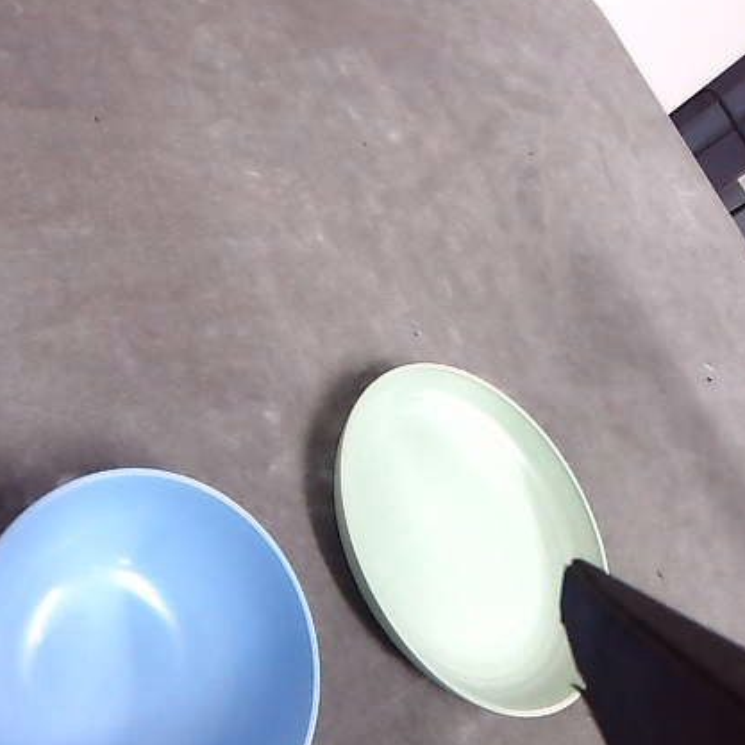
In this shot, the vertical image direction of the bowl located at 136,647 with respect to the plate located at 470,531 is down.
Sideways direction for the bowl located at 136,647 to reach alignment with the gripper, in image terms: right.
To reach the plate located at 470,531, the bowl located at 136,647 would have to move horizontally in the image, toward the right.
